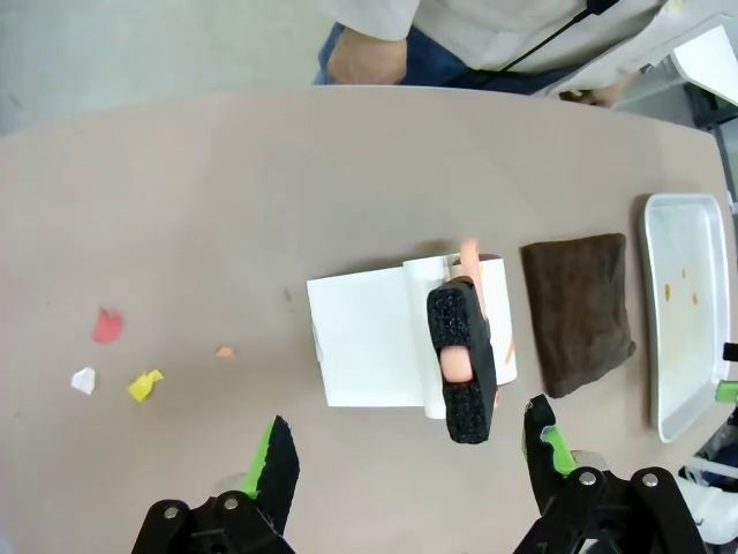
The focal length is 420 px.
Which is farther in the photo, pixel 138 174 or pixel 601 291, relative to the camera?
pixel 601 291

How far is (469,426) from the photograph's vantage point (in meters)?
0.198

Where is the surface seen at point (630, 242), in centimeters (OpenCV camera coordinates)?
(34.6, -5.3, 47.8)

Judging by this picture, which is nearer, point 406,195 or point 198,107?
point 198,107

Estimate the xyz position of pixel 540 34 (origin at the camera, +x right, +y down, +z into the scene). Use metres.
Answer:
(0.182, -0.265, 0.363)

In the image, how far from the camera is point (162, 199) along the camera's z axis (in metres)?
0.284

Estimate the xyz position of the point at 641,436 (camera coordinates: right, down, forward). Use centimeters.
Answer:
(39.7, 22.3, 48.8)

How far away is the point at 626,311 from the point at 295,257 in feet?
1.371

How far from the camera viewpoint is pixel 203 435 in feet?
0.957

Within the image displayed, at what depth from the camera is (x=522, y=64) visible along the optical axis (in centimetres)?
42.2

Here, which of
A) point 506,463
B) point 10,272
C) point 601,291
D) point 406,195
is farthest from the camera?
point 601,291

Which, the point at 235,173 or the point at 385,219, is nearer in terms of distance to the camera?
the point at 235,173

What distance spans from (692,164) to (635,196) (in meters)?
0.253

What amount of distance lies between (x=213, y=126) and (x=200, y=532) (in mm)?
295

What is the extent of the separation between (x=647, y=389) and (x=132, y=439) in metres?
0.622

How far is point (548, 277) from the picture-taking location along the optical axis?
406 millimetres

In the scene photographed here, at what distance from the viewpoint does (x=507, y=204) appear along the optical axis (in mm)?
399

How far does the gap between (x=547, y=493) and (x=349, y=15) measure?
0.388 metres

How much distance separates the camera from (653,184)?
1.675ft

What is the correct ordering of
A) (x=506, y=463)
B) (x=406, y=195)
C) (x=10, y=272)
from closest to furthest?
(x=10, y=272) → (x=406, y=195) → (x=506, y=463)

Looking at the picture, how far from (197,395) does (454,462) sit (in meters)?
0.243

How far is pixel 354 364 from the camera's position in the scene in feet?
1.014

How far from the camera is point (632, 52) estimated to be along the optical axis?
14.68 inches
